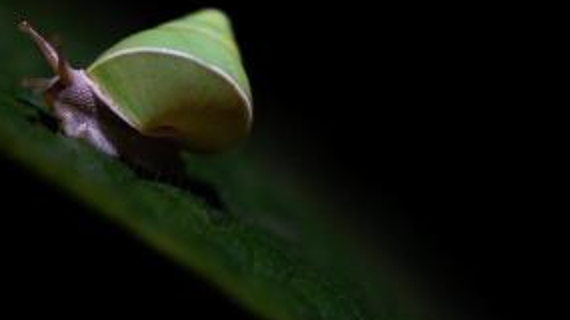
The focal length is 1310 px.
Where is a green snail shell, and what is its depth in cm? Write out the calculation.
Position in the image: (181, 83)
Edges: (97, 61), (251, 103)
Size in pixels = sqrt((251 - 97)**2 + (103 - 61)**2) = 160 px
True size ~ 1.5 cm
Distance = focal length * true size / size in pixels = 1310 * 1.5 / 160 = 12.3 cm
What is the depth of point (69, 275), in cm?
10.2
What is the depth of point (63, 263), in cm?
10.1
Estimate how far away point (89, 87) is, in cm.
12.6
